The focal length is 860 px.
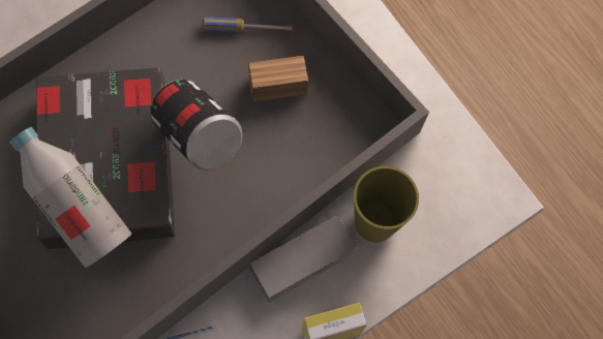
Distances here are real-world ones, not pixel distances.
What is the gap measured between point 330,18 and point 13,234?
497 mm

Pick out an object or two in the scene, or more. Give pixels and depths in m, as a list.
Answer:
- cup [384, 203]: 1.129 m
- box [111, 145]: 1.088 m
- block [277, 79]: 1.140 m

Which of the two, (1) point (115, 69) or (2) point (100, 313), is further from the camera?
(1) point (115, 69)

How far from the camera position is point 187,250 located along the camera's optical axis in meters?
1.107

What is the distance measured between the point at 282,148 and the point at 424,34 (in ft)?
3.682

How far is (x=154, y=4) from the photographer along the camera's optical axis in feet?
4.007

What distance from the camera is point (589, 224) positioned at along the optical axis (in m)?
2.029

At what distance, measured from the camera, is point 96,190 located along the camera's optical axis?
1010 millimetres

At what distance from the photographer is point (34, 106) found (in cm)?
116.4

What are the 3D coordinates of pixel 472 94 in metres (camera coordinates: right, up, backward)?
(0.426, 0.187, -2.129)

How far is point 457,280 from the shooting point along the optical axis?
1.975m

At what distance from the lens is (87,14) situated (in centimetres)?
113.9

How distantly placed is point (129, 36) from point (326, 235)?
400mm

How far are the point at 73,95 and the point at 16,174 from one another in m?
0.132

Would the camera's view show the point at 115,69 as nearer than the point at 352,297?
No

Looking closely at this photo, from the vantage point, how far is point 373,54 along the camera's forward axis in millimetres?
1128

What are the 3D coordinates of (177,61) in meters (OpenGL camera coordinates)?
(-0.172, 0.150, -1.194)
